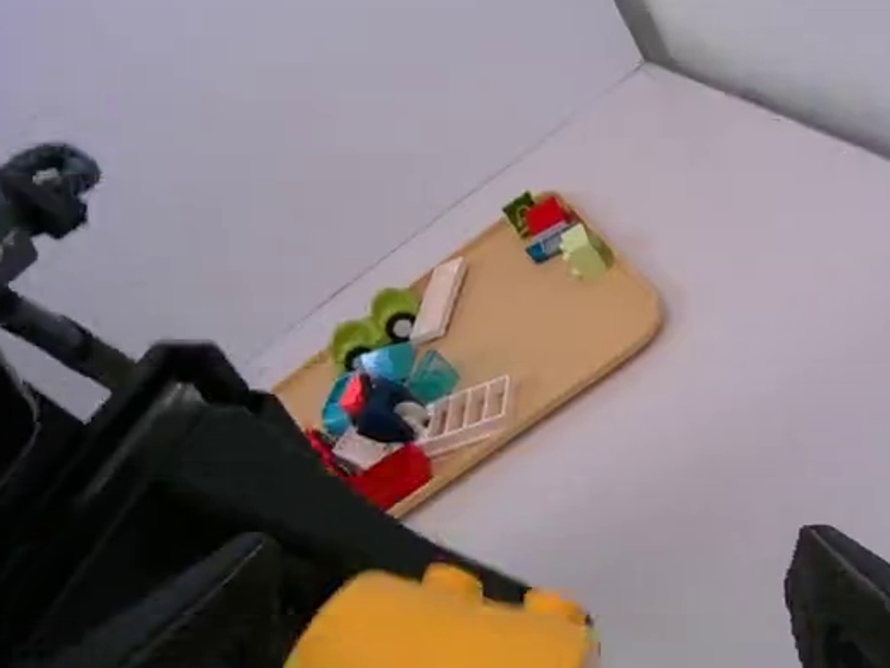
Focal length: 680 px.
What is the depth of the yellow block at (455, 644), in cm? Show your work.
True size ≈ 3.5 cm
Edges: (296, 644), (593, 644)
Size in the image = 593 - 296 = 297 px
Distance = focal length · true size / size in the image = 680 · 3.5 / 297 = 8.0 cm
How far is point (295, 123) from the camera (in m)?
0.69
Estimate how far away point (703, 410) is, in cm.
38.9
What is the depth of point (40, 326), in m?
0.11
